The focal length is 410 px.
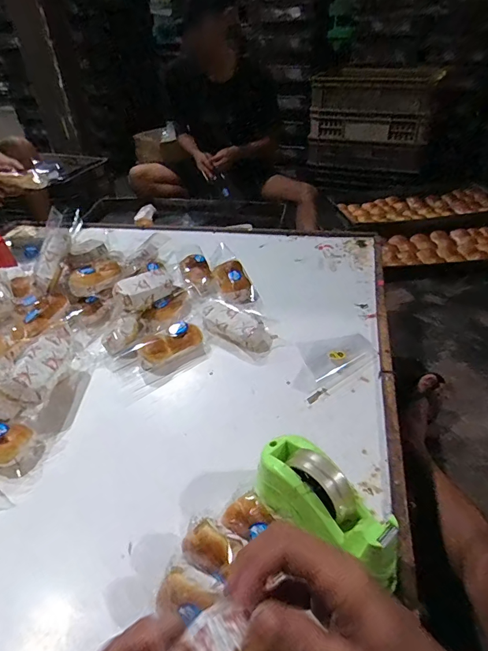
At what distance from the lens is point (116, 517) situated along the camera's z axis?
56.8cm

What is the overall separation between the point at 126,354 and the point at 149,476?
0.920 ft

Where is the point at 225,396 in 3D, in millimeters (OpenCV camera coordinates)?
(-33, 128, 732)

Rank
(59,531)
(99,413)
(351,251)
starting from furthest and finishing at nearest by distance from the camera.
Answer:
(351,251) → (99,413) → (59,531)

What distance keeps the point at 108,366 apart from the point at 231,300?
31.8cm

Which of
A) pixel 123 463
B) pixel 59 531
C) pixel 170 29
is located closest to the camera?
pixel 59 531

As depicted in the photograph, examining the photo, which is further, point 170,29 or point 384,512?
point 170,29

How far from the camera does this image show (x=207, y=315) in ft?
2.847

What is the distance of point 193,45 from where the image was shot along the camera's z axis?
5.411ft

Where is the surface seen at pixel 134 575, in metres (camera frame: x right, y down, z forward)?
(-0.135, 0.308, 0.499)

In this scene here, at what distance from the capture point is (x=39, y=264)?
87.1cm

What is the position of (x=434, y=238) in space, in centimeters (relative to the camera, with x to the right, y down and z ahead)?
(83.2, -38.0, 179.0)

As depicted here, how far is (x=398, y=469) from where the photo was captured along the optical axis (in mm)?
598

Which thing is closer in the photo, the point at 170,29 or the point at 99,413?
the point at 99,413

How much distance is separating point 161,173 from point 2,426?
1.372 m

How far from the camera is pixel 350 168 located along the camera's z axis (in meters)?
2.336

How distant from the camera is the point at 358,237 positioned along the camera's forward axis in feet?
3.942

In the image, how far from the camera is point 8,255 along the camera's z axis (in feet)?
3.737

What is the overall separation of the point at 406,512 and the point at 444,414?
55.8 cm

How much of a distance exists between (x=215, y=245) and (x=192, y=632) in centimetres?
96.3

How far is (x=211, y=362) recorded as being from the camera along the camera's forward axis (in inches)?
31.67

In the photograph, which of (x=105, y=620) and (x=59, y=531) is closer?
(x=105, y=620)

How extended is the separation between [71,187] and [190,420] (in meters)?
1.797
